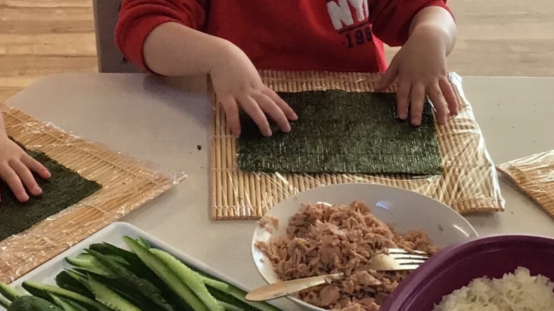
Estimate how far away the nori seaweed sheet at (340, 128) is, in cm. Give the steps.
Edges: (237, 140), (438, 144)
Physical size ≈ 20.9 cm
Size in the image = √((438 - 237)² + (144 - 140)²) = 201 px
Focal length ≈ 1030 px
Distance from the camera = focal length × physical size / size in the image = 1030 × 20.9 / 201 = 107.1 cm
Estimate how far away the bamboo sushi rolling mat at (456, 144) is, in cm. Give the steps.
Edges: (209, 148), (485, 140)
Physical size ≈ 26.9 cm
Size in the image = √((485 - 209)² + (148 - 140)²) = 276 px
Distance from the camera = focal length × physical size / size in the image = 1030 × 26.9 / 276 = 100.4 cm
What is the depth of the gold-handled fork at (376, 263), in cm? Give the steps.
Edges: (246, 295), (429, 254)
Physical size ≈ 14.9 cm
Size in the image = √((429 - 246)² + (295 - 254)²) = 188 px
Distance from the camera = focal length × physical size / size in the image = 1030 × 14.9 / 188 = 81.6 cm
